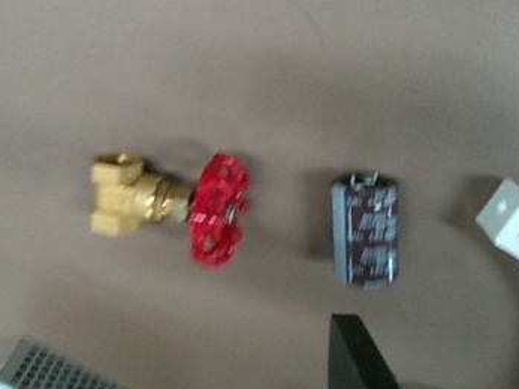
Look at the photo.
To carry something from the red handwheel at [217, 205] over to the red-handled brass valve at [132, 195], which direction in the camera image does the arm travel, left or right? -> left
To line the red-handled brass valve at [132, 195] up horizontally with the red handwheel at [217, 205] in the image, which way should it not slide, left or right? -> left
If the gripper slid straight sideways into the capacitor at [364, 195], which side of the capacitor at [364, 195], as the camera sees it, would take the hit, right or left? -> left
